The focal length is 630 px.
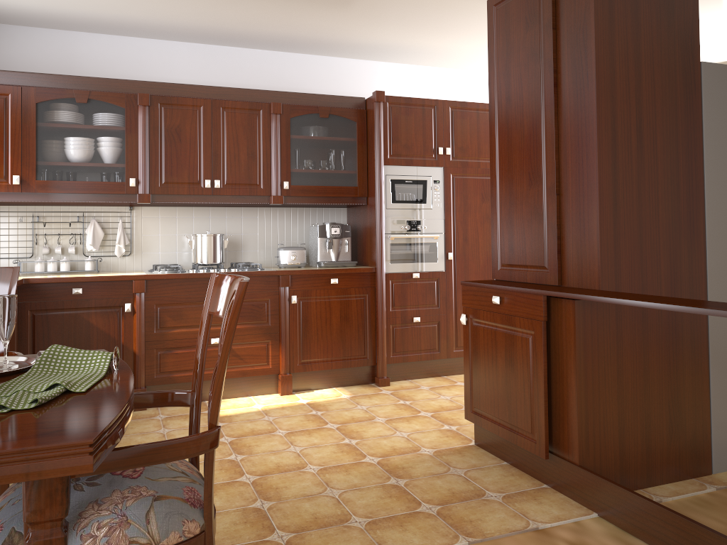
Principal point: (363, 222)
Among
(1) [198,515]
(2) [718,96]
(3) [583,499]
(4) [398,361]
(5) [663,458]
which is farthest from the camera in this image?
(4) [398,361]

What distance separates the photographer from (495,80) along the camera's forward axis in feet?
10.1

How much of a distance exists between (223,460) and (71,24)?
9.76ft

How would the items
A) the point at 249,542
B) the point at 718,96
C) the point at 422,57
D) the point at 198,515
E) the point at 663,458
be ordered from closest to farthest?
1. the point at 198,515
2. the point at 249,542
3. the point at 663,458
4. the point at 718,96
5. the point at 422,57

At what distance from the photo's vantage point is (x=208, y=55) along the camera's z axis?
4.58m

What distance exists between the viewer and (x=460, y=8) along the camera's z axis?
3918mm

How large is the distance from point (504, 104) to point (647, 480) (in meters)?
1.74

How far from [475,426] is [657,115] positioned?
1.65m

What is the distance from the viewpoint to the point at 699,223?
265cm

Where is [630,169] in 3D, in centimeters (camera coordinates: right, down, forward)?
(107, -21, 252)

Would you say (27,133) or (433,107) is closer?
(27,133)

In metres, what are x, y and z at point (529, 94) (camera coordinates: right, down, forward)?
(0.75, -0.57, 2.83)

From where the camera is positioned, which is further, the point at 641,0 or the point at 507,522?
the point at 641,0

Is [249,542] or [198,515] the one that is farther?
[249,542]

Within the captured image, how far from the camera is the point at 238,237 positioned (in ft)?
15.1

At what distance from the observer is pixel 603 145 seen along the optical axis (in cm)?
247

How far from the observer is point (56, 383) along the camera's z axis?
1079mm

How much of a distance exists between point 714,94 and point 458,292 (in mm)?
2330

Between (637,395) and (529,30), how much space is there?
1.62 metres

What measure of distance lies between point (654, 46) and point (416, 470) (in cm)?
205

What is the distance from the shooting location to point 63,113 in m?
3.80

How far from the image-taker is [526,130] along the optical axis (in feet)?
9.36

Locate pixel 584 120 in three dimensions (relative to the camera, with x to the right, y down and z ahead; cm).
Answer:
(89, -41, 253)
